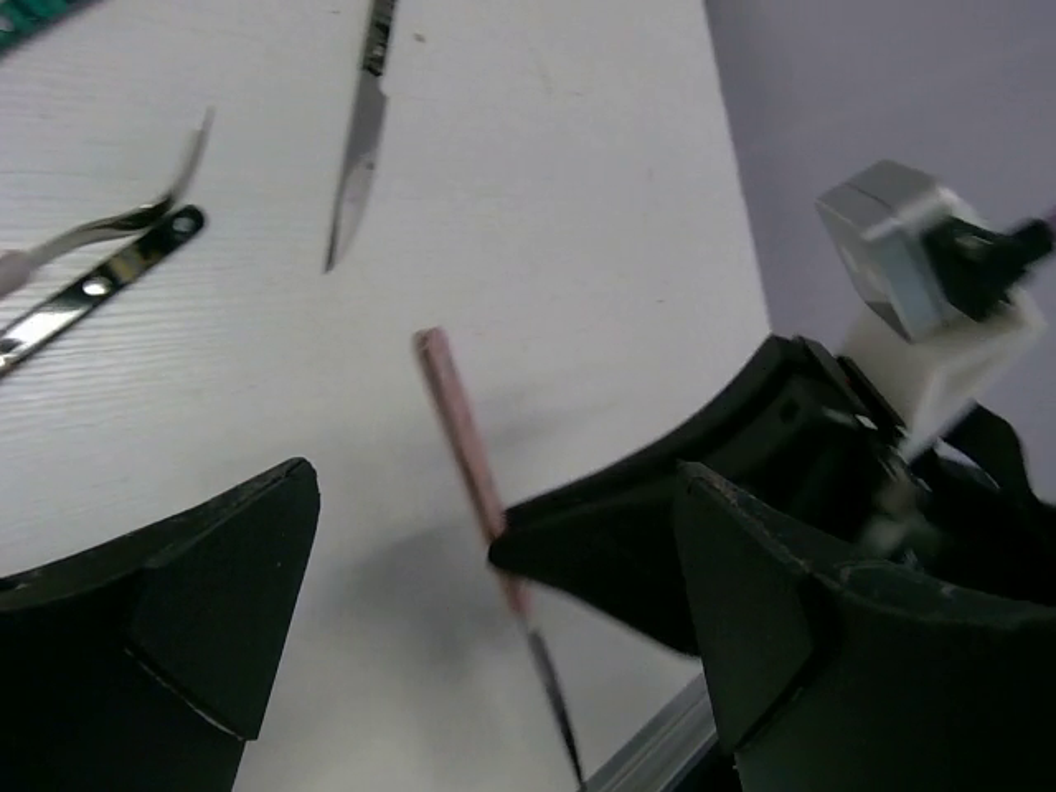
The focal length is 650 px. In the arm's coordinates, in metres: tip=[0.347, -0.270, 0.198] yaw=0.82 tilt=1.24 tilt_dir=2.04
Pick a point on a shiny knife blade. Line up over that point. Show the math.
Shiny knife blade: at (368, 108)
Spot straight below the gripper: (201, 504)
Offset right in the picture: about 0.062 m
Offset up in the picture: about 0.219 m
Picture right, in the arm's axes = (cos(yaw), sin(yaw)) = (cos(0.82), sin(0.82)) = (0.682, 0.731)
Picture up, in the arm's axes = (-sin(yaw), cos(yaw)) = (-0.731, 0.682)
Move = offset right * picture right + offset up * picture up = 0.062 * (0.682, 0.731) + 0.219 * (-0.731, 0.682) = (-0.118, 0.195) m
Goal = tip + move = (0.347, -0.270) + (-0.118, 0.195) = (0.229, -0.075) m
Distance to move = sqrt((-0.118)^2 + 0.195^2) = 0.228 m
Lined up before moving (within 0.02 m)? 0.228 >= 0.02, so no
